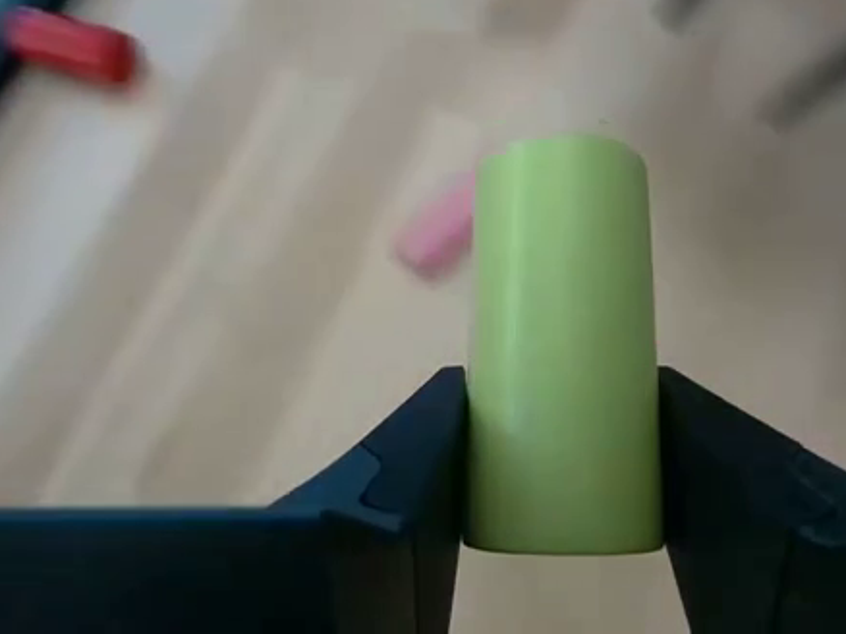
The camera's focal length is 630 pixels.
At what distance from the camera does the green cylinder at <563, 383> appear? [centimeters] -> That's 8.1 centimeters.
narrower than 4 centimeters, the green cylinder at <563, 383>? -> Yep.
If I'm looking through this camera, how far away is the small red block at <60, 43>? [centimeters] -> That's 34.1 centimeters.
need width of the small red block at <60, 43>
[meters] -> I'd put it at 0.030 meters.
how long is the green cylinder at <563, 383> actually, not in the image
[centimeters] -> Roughly 5.7 centimeters at its longest.
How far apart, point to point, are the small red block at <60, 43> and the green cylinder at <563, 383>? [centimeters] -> I'd say 38.5 centimeters.
